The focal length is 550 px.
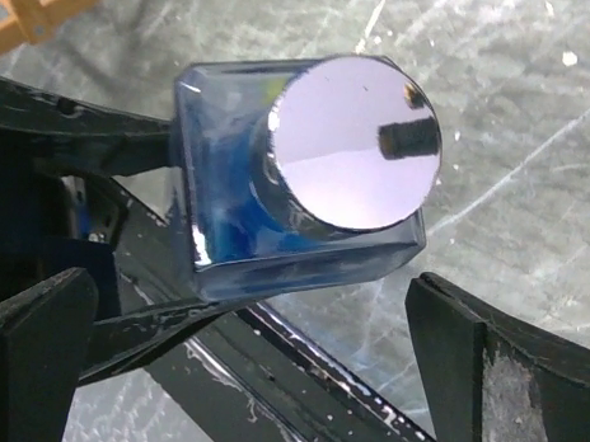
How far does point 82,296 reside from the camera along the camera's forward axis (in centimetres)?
13.7

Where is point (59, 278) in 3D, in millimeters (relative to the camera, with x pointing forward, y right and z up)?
(131, -57, -14)

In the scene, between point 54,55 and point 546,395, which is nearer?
point 546,395

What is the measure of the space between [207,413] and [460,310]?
351 mm

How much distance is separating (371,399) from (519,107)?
7.70 inches

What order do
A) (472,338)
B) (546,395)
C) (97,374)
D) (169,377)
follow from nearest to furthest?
(546,395)
(472,338)
(97,374)
(169,377)

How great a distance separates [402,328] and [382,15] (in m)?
0.20

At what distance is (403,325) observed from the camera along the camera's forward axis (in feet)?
1.12

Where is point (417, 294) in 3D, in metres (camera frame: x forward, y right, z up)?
(0.142, 0.031, -0.019)

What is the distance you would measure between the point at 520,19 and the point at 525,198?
0.10 metres

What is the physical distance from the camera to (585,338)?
11.37 inches

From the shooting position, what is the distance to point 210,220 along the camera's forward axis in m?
0.14

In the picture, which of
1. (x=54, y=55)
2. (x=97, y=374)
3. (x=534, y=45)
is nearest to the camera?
(x=97, y=374)

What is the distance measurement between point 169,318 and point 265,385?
0.20 metres

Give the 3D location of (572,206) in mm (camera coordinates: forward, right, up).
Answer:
(291, 144, 8)

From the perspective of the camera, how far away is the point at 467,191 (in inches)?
12.60

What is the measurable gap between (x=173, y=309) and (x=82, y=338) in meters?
0.07

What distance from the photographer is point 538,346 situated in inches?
3.62

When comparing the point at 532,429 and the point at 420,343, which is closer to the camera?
the point at 532,429

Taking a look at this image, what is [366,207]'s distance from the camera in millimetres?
118

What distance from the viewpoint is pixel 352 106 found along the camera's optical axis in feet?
0.40

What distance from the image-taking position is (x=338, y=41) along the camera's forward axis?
0.36 m

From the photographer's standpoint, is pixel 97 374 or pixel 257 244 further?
pixel 97 374
